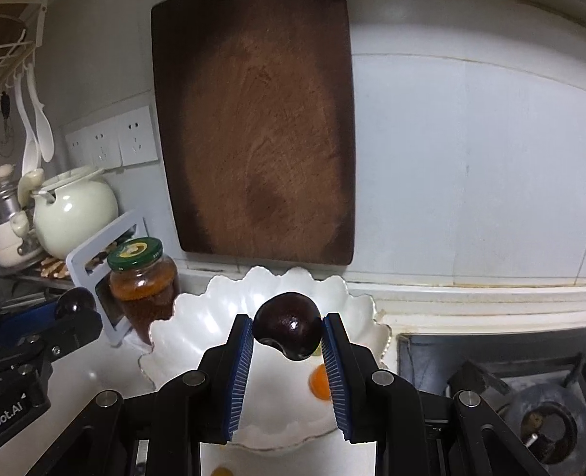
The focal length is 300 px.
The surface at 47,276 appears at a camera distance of 0.34 metres.
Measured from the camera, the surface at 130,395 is 0.31 metres away.
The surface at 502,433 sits 0.05 metres from the camera.
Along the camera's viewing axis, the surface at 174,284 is 0.38 metres out.
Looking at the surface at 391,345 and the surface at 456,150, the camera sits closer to the surface at 456,150.
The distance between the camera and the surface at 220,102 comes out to 0.34 metres.
